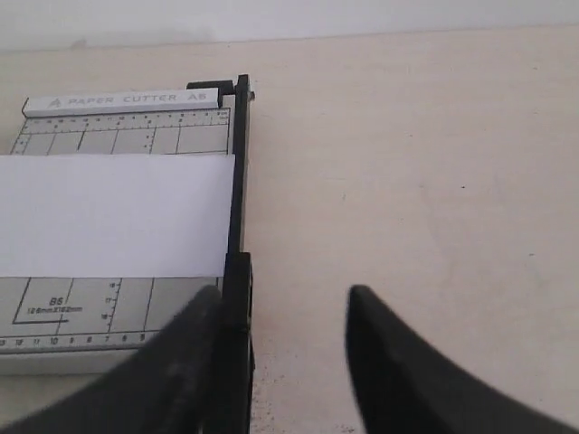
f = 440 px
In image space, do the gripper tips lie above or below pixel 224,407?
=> above
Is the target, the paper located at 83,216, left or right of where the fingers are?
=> left
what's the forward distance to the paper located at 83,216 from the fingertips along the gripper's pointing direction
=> about 18.7 cm
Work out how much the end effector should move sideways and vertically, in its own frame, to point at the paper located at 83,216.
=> 13.9 cm to the left, 4.9 cm down
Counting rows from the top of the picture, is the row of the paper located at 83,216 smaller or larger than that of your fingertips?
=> smaller
